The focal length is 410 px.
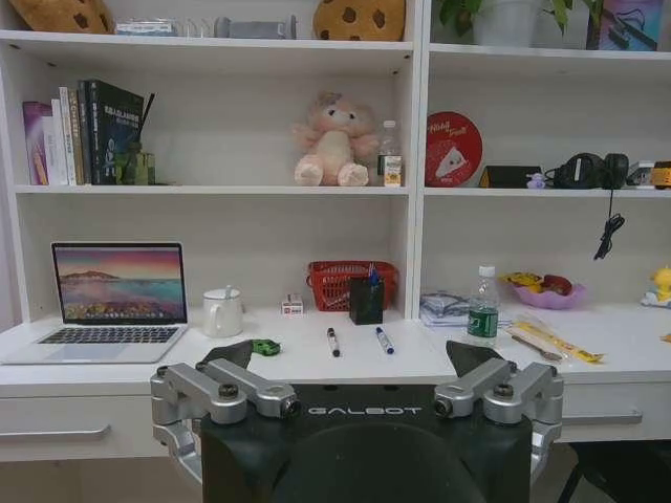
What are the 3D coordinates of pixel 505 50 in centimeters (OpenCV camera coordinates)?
(43.7, -51.1, 101.5)

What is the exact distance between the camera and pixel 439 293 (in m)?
1.204

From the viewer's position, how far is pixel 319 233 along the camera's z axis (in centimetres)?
129.3

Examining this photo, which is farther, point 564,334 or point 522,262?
point 522,262

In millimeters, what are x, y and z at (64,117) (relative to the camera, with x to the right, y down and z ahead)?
(-667, -343, 1013)

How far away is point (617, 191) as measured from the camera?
1079 mm

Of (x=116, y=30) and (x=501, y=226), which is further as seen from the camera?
(x=501, y=226)

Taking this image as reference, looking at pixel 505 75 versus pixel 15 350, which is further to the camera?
pixel 505 75

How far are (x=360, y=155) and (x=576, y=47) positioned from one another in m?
0.702

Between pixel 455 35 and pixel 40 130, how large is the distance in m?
1.144

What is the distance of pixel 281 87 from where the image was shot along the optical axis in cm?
121.4

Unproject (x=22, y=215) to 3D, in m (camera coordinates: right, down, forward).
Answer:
(-0.771, -0.099, 1.011)

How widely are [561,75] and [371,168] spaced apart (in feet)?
2.047

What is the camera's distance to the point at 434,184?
1215mm

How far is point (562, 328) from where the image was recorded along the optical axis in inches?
40.82

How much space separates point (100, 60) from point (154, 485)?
1.295m

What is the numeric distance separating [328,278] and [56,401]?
665 millimetres

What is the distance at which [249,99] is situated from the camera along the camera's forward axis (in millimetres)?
1214

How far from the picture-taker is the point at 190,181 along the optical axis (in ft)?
4.078

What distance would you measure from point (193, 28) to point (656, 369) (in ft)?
4.417

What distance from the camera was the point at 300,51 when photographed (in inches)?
39.53
